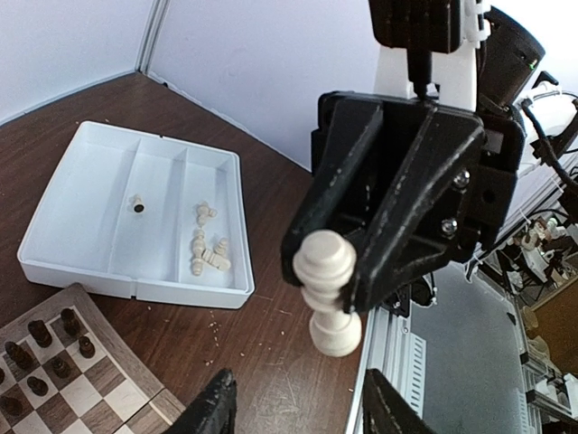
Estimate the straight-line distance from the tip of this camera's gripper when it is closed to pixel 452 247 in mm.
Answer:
82

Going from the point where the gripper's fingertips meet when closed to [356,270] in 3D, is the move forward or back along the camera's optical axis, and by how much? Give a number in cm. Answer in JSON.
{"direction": "back", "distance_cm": 2.3}

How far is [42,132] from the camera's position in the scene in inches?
14.65

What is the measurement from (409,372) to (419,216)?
431mm

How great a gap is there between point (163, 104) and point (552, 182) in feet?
2.947

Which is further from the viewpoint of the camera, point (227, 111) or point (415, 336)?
point (227, 111)

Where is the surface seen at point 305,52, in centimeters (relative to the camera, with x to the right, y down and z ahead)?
(1.7, -36.6, 57.6)

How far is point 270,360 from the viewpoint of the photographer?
33.9 cm

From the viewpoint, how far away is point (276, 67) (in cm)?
61.1

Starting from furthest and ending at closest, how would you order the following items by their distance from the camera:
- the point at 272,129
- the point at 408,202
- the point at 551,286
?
the point at 551,286, the point at 272,129, the point at 408,202

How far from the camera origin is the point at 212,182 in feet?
1.607

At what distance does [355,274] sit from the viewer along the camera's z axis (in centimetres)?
7.0

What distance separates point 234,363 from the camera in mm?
316

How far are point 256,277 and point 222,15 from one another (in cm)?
58.2

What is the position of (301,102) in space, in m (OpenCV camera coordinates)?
(0.008, -0.275, 0.644)

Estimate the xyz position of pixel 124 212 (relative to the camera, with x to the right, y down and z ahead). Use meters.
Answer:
(-0.235, -0.017, 0.366)

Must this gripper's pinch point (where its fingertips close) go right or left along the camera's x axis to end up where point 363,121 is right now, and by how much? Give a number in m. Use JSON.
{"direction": "right", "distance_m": 0.023}

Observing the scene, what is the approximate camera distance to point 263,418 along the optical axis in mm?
286

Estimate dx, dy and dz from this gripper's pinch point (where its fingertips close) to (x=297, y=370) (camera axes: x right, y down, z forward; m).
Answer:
(-0.001, 0.124, 0.252)

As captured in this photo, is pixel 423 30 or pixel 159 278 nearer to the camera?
pixel 423 30

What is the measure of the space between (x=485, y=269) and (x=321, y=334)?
35.78 inches

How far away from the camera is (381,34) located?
101mm

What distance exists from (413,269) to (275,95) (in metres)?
0.641

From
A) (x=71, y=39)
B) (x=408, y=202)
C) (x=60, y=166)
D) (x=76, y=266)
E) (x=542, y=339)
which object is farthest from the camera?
(x=542, y=339)

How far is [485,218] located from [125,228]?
38.7cm

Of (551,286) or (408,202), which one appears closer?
(408,202)

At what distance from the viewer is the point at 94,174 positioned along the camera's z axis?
1.238 ft
